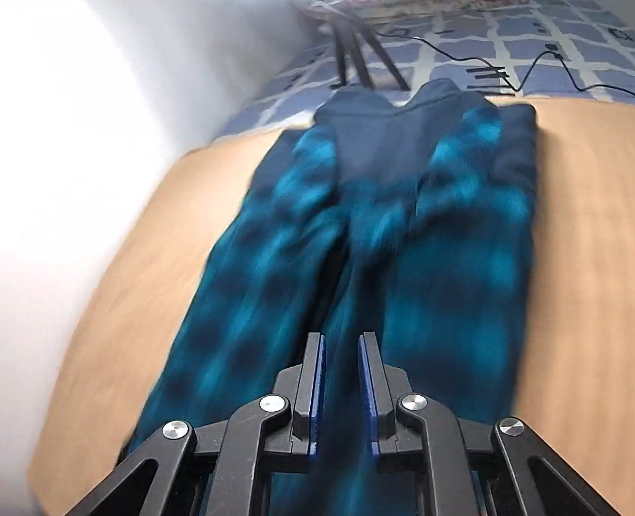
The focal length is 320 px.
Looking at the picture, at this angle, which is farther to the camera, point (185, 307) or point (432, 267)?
point (185, 307)

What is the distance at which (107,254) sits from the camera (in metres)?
0.495

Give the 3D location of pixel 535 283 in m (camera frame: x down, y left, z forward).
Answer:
(0.017, -0.148, 0.183)

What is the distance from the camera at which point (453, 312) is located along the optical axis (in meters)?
0.165

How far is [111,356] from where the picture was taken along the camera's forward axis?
14.15 inches

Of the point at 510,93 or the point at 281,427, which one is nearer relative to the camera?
the point at 281,427

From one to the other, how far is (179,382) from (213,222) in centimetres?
23.0

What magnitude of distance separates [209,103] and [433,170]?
0.589m

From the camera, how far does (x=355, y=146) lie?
32.9 cm

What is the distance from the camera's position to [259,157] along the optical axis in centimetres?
44.5

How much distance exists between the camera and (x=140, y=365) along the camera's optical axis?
323 millimetres

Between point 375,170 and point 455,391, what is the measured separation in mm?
217

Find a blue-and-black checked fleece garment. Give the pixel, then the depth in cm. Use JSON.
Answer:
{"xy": [397, 252], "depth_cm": 19.8}

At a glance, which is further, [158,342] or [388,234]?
[158,342]

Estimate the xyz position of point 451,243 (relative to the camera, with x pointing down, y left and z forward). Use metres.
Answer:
(-0.009, -0.082, 0.186)

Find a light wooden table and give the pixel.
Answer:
[629, 278]

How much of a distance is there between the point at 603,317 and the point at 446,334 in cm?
11.7

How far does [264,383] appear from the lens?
0.645 ft

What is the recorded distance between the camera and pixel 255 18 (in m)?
0.653
